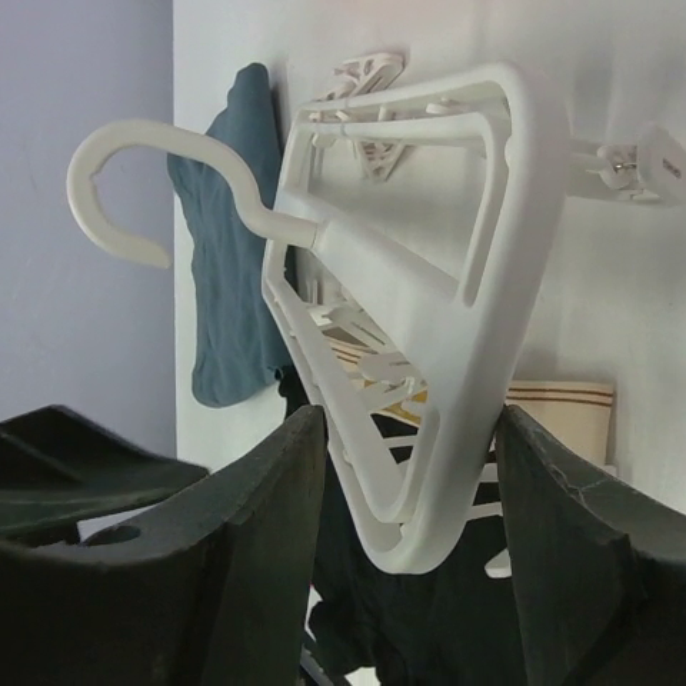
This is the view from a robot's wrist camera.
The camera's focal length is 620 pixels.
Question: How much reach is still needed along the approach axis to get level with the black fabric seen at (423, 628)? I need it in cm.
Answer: 1.6

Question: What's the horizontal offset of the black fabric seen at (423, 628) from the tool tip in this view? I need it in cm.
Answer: right by 0.7

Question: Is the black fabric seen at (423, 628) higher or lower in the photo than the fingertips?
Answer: lower

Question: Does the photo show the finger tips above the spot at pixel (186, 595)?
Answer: yes

